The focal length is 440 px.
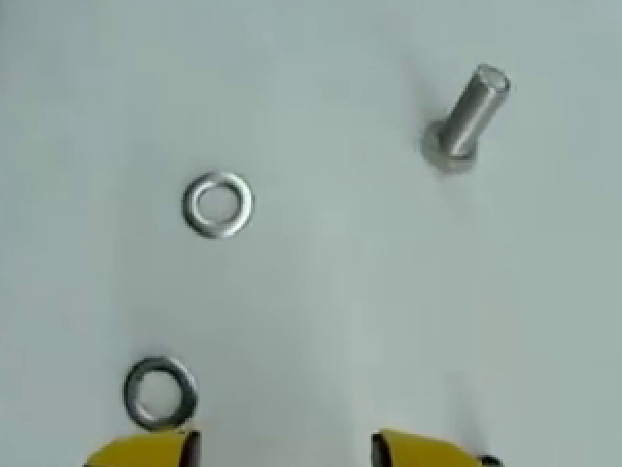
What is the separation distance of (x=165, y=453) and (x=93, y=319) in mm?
121

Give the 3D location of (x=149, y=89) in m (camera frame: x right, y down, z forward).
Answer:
(-0.093, -0.085, 0.234)

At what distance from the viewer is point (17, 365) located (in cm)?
17.2

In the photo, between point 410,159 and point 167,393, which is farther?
point 410,159

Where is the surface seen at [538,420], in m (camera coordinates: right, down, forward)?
(0.118, 0.093, 0.187)

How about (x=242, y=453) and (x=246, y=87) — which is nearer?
(x=242, y=453)

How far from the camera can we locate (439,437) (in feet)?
0.596

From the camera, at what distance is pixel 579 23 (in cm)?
31.0

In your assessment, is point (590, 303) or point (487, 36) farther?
point (487, 36)

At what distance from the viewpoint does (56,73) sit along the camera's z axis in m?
0.235

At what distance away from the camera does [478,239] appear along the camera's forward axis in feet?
0.718

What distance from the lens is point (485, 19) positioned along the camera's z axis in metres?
0.287

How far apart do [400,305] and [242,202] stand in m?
0.091

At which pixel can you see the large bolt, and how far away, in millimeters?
(468, 118), 197 millimeters

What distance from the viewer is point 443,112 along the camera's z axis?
0.247 metres

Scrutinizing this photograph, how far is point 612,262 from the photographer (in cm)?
22.4

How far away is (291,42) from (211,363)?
194mm

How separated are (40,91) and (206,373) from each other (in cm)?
20.3
